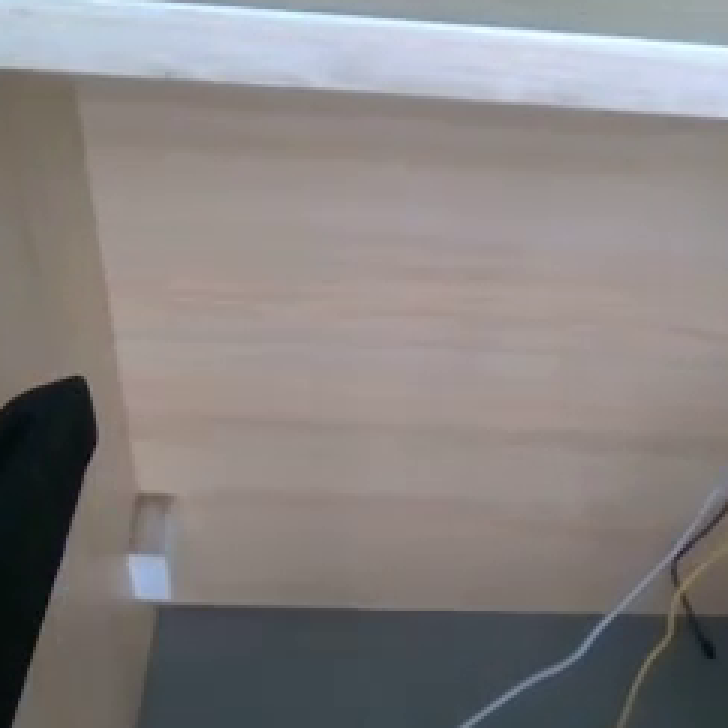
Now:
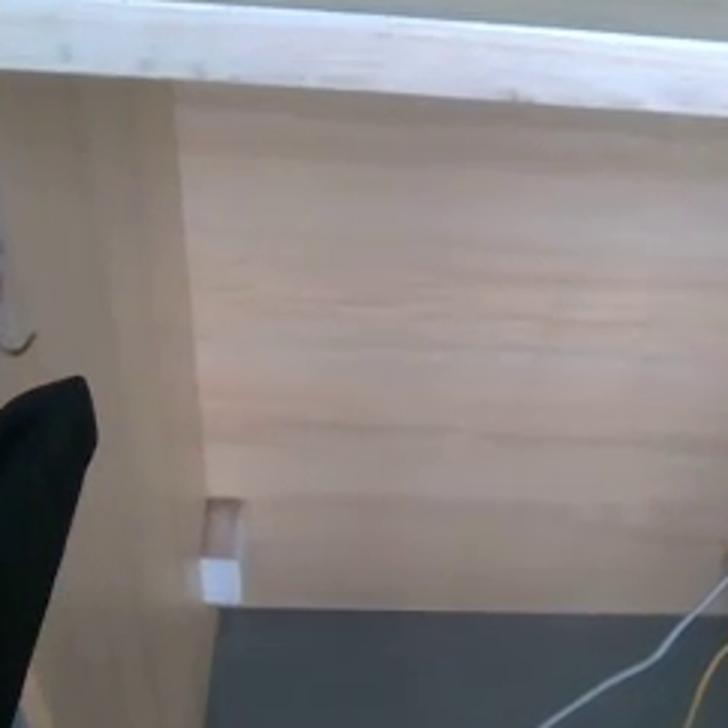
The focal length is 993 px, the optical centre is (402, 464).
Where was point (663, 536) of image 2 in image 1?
[598, 534]
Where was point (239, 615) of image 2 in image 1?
[171, 611]
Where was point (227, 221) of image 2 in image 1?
[134, 214]
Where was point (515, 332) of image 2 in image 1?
[434, 327]
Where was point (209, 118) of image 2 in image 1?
[108, 111]
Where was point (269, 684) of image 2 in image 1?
[202, 679]
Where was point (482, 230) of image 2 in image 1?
[392, 224]
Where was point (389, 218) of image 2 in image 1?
[297, 212]
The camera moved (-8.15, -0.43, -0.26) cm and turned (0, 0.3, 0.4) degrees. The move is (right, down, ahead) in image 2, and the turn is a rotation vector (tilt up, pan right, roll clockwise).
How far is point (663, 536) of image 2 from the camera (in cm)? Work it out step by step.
In image 1: (598, 534)
Lens distortion: small
With the camera's turn undone = (598, 534) rotated by (0, -0.3, -0.4) degrees = (593, 533)
Parallax in x = 593 - 663 = -70 px
Pixels from centre = 593 - 402 = 191 px
Depth = (focal length × move right - pixels from centre × move ahead) / parallax = (993 × (-8.15) - 191 × (-0.26)) / (-70) = (-8092.95 - (-49.66)) / (-70) = -8043.29 / (-70) = 114.9 cm
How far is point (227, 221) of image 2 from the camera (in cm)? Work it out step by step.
In image 1: (134, 214)
Lens distortion: small
With the camera's turn undone = (134, 214) rotated by (0, -0.3, -0.4) degrees = (127, 216)
Parallax in x = 127 - 227 = -100 px
Pixels from centre = 127 - 402 = -275 px
Depth = (focal length × move right - pixels from centre × move ahead) / parallax = (993 × (-8.15) - (-275) × (-0.26)) / (-100) = (-8092.95 - 71.5) / (-100) = -8164.45 / (-100) = 81.6 cm
